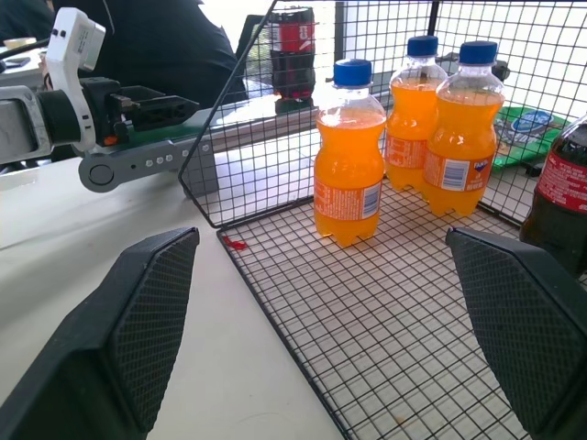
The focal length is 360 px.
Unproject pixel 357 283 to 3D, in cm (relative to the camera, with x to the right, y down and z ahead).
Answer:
(5.6, 5.4, 30.4)

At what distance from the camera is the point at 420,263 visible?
318 mm

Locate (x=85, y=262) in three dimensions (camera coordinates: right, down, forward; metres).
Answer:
(-0.198, 0.042, 0.350)

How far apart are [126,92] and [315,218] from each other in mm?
253

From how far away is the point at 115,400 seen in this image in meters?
0.059

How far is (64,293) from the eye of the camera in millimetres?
315

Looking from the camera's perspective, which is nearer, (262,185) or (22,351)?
(22,351)

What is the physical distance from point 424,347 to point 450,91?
221 millimetres

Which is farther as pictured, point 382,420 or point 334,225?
point 334,225

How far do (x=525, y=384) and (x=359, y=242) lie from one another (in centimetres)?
28.1

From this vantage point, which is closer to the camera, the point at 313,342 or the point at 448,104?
the point at 313,342

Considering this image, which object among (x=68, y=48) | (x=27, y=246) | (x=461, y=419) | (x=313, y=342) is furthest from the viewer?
(x=27, y=246)

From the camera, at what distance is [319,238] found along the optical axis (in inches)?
14.15

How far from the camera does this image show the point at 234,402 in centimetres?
22.4

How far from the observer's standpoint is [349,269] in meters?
0.320

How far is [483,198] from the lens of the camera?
1.296 feet

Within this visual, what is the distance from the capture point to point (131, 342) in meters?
0.061

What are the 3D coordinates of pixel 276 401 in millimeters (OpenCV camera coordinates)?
(-9, 112, 223)

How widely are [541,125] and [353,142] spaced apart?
38.8cm

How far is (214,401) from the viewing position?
22.5 centimetres

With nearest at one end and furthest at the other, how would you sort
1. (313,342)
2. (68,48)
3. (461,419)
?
(461,419)
(313,342)
(68,48)

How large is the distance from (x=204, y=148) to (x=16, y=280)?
0.224 meters

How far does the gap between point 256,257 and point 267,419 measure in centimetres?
15.3
